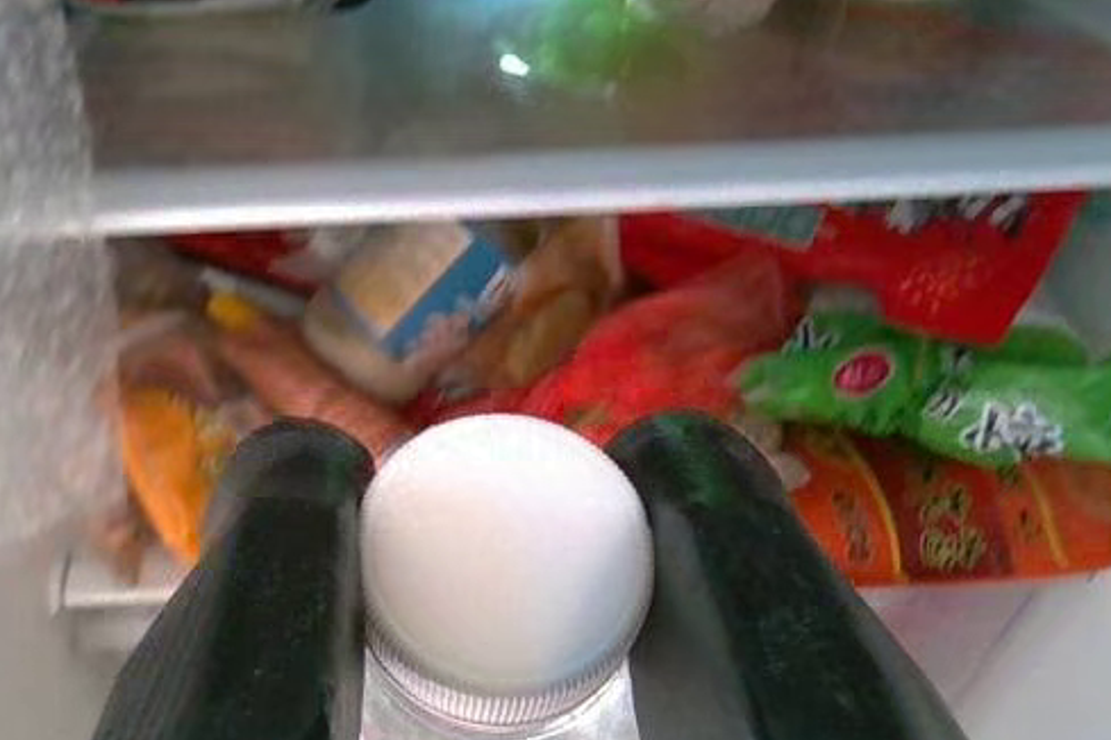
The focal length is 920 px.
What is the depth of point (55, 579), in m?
0.466
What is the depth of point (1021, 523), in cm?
45.6
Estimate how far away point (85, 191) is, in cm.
29.2
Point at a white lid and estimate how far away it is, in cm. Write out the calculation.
Location: (505, 536)
Edges: (506, 416), (506, 722)
Apparent size = 722 - 416 = 306 px
True size ≈ 2.8 cm
Distance from the camera = focal length × true size / apparent size = 920 × 2.8 / 306 = 8.4 cm
